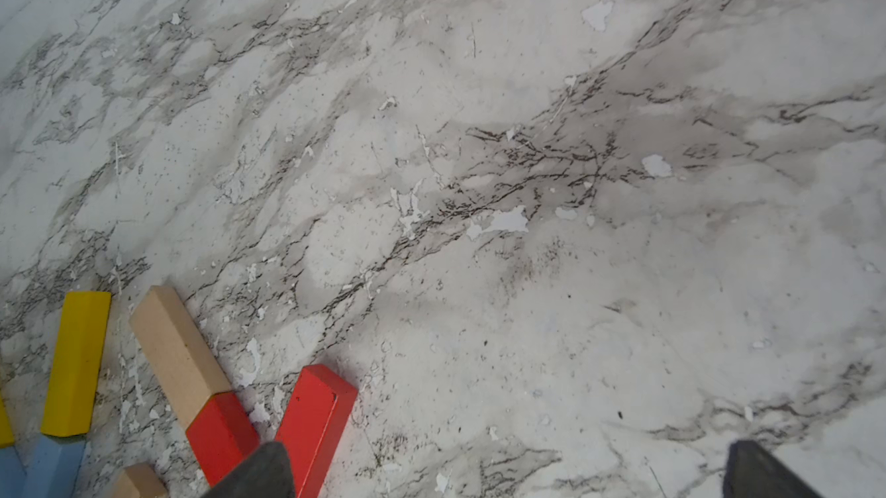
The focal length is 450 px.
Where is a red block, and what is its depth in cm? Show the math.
Position in the image: (322, 398)
Opposite edges: (279, 427), (335, 449)
Span in the image = √((335 − 279)² + (449 − 427)²) = 60 px
Real span ≈ 3.1 cm
Distance from the camera = focal length × real span / span in the image = 450 × 3.1 / 60 = 23.2 cm
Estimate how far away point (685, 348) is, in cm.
18.5
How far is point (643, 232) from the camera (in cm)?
19.9
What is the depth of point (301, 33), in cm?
30.2
